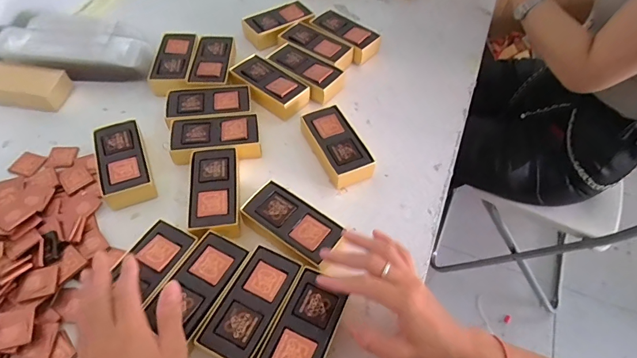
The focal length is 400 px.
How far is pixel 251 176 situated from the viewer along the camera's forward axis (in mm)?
518

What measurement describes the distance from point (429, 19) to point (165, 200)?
0.592 metres

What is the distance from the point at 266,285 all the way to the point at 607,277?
140.8cm

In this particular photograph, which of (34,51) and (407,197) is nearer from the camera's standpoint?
(407,197)

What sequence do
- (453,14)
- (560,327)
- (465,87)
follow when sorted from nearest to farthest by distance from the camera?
(465,87)
(453,14)
(560,327)

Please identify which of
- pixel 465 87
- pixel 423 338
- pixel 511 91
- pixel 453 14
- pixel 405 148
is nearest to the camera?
pixel 423 338

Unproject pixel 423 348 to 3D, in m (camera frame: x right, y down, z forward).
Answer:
(0.088, 0.144, 0.337)

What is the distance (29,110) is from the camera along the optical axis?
0.579 metres

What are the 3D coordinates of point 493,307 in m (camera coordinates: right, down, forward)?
(0.528, 0.387, 1.205)

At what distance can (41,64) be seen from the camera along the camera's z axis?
59.7cm

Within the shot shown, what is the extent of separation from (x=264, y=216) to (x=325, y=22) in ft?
1.291

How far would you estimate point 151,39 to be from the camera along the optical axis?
0.690 m

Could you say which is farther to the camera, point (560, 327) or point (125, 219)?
point (560, 327)

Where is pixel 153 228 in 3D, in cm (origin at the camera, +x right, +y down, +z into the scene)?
(-18.1, 5.5, 43.7)

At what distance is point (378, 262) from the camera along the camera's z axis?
374mm

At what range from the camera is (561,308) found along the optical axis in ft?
4.016

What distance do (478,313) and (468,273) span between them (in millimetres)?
120

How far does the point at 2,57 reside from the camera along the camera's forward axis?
1.915ft

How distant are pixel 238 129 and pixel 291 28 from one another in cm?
24.4

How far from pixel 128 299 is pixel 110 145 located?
244mm

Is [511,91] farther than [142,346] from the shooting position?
Yes

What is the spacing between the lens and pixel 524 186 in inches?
32.39

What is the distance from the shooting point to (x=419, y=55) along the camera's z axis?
2.350 feet
